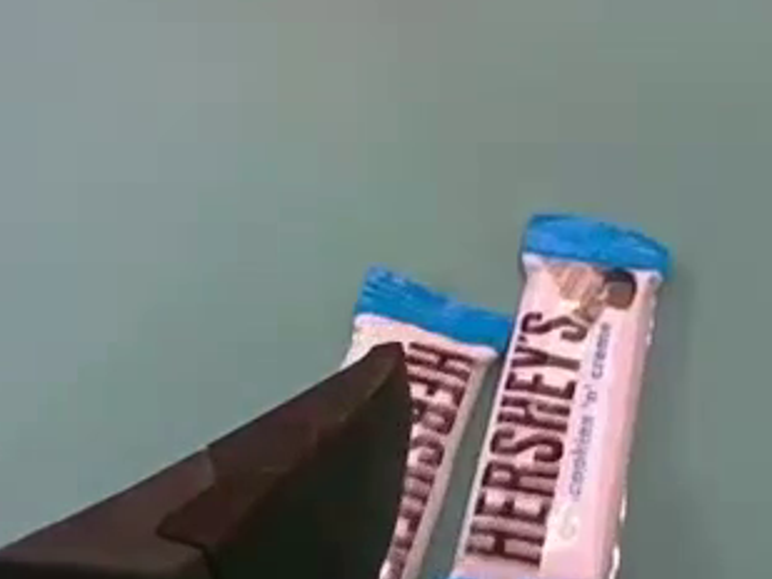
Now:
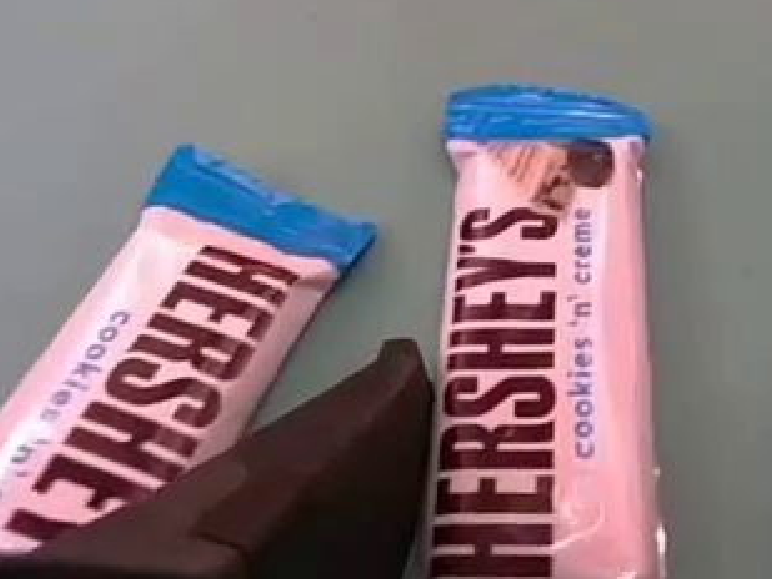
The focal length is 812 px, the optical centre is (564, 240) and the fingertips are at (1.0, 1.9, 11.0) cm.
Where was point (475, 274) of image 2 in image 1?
[525, 358]
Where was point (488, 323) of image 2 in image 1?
[528, 394]
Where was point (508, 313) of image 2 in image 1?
[542, 390]
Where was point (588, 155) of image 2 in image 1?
[618, 283]
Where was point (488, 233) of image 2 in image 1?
[539, 331]
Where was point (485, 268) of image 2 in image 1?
[532, 355]
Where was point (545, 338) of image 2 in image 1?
[564, 411]
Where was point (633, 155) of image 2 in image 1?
[650, 287]
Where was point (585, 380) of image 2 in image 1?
[584, 445]
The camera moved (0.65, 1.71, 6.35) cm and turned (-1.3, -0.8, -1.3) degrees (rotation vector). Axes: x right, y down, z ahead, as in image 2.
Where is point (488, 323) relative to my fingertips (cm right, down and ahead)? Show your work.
In image 1: (528, 394)
Lens distortion: small
Corrected for the turn = (528, 394) rotated by (1.3, 0.8, 1.3) degrees = (536, 374)
Parallax in y = 374 - 323 = 51 px
Pixels from centre = 374 - 240 = 134 px
Depth = (focal length * move down - pixels from centre * move ahead) / parallax = (812 * 1.71 - 134 * 6.35) / 51 = (1388.52 - 850.9) / 51 = 537.62 / 51 = 10.5 cm
Right of the camera = (x - centre x) * depth / focal length = (488 - 564) * 10.5 / 812 = -1.0 cm
Down from the camera = (y - centre y) * depth / focal length = (323 - 240) * 10.5 / 812 = 1.1 cm
From the fingertips = (right, down, depth) - fingertips = (-1.0, 1.1, 10.5) - (1.0, 1.9, 11.0) = (-2.0, -0.8, -0.5) cm
Between the fingers? yes
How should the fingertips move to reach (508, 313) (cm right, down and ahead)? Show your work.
In image 1: (542, 390)
Lens distortion: small
Corrected for the turn = (542, 390) rotated by (1.3, 0.8, 1.3) degrees = (550, 371)
Parallax in y = 371 - 313 = 58 px
Pixels from centre = 371 - 240 = 131 px
Depth = (focal length * move down - pixels from centre * move ahead) / parallax = (812 * 1.71 - 131 * 6.35) / 58 = (1388.52 - 831.85) / 58 = 556.67 / 58 = 9.6 cm
Right of the camera = (x - centre x) * depth / focal length = (508 - 564) * 9.6 / 812 = -0.7 cm
Down from the camera = (y - centre y) * depth / focal length = (313 - 240) * 9.6 / 812 = 0.9 cm
From the fingertips = (right, down, depth) - fingertips = (-0.7, 0.9, 9.6) - (1.0, 1.9, 11.0) = (-1.7, -1.0, -1.4) cm
Between the fingers? maybe
